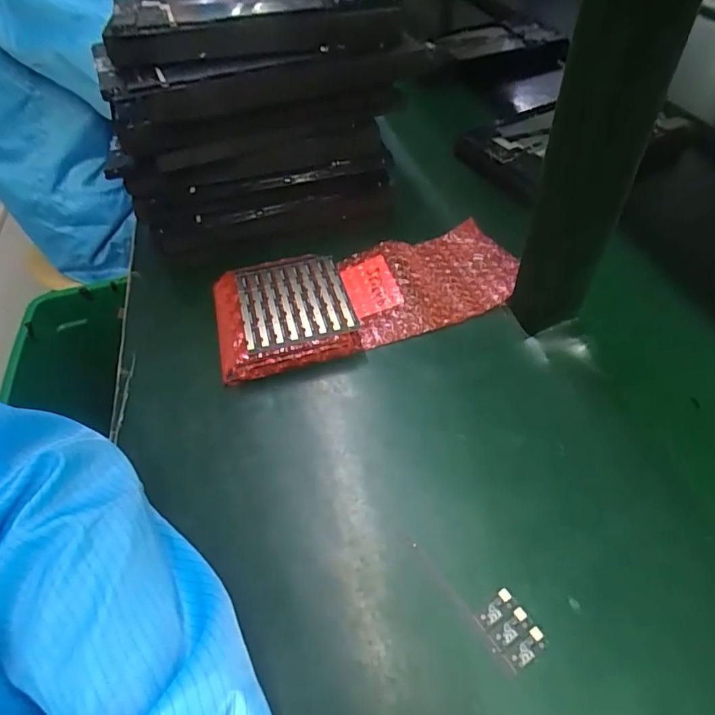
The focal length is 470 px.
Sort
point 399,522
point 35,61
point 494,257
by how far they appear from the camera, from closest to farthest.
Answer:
1. point 399,522
2. point 494,257
3. point 35,61

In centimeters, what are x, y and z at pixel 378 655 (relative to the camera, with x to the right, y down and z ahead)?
(1.1, 16.5, 26.3)

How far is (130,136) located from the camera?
394 mm

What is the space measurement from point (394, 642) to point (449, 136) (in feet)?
2.748

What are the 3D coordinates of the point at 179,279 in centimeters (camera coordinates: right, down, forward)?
(-18.8, -8.2, 50.1)

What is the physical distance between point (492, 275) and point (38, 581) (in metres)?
0.395

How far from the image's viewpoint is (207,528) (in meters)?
0.312

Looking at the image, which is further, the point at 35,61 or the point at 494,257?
the point at 35,61

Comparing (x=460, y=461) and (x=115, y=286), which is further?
(x=115, y=286)

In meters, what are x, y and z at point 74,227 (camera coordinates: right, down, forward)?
(-0.485, -0.223, 0.812)

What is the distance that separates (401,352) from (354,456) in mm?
102

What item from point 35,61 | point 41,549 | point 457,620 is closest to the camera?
point 41,549

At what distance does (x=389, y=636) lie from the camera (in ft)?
0.877

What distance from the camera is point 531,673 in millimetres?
253

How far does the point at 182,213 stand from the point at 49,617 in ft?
1.147

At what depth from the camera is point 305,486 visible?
332 mm

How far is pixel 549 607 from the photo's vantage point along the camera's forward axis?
273 mm

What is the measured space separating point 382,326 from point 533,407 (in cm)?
14.0

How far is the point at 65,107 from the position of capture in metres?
0.733

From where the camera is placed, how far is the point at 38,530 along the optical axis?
0.235 meters

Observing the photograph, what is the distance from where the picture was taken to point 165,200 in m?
0.445

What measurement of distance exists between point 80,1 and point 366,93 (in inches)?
17.70

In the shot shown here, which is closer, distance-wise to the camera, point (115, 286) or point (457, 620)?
point (457, 620)
